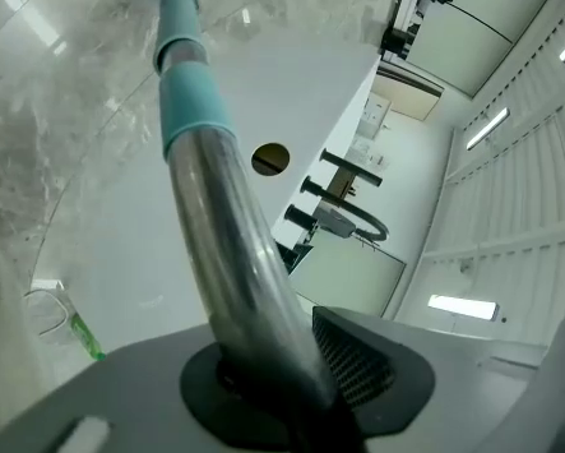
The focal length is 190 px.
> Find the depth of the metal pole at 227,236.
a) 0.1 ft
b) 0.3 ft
b
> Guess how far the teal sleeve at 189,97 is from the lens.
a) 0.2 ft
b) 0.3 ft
b
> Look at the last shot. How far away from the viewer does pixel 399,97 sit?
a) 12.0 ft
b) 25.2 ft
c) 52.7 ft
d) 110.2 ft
a
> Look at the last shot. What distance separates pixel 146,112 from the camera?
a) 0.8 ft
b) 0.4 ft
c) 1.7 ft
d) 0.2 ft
c
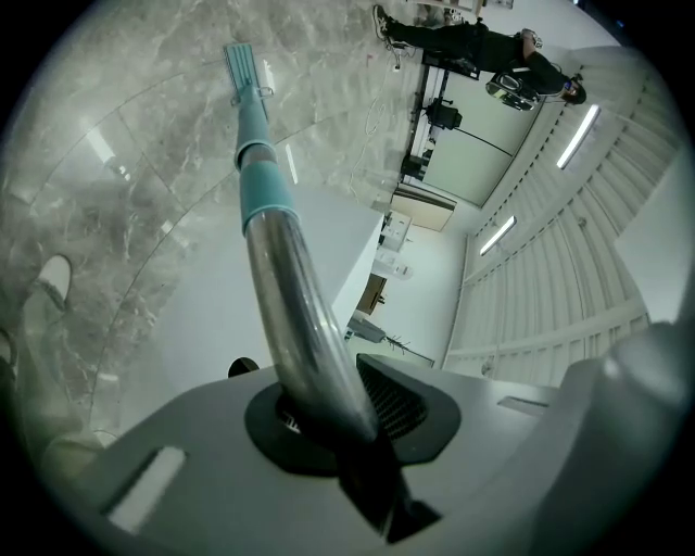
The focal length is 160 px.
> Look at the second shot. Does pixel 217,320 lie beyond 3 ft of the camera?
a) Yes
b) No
b
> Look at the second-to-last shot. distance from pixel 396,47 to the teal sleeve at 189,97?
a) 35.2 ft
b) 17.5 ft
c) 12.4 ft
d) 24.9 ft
b
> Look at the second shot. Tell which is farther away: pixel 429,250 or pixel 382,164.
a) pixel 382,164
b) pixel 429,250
b
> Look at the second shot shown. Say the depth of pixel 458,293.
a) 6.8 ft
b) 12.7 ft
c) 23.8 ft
b
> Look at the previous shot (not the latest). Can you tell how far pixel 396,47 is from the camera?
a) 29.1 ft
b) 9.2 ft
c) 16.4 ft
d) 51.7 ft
b
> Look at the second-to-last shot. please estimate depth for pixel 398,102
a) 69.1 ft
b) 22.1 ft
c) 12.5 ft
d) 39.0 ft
c
